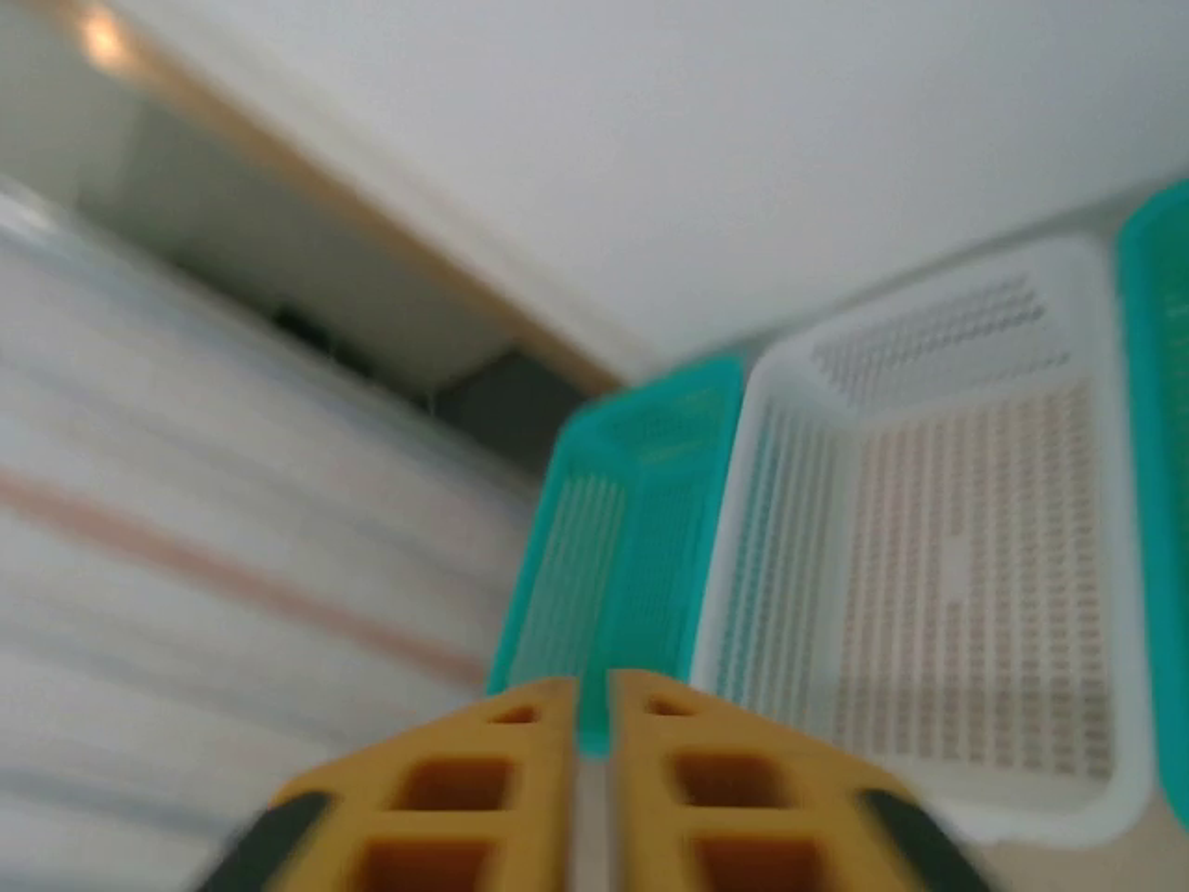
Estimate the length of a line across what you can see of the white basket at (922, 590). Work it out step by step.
Actual size: about 26.2 cm
Opposite edges: (711, 567), (1134, 538)
Apparent size = sqrt((1134 - 711)^2 + (567 - 538)^2) = 424 px
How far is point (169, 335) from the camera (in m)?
0.787
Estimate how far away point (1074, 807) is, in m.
0.313
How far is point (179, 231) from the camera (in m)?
3.058
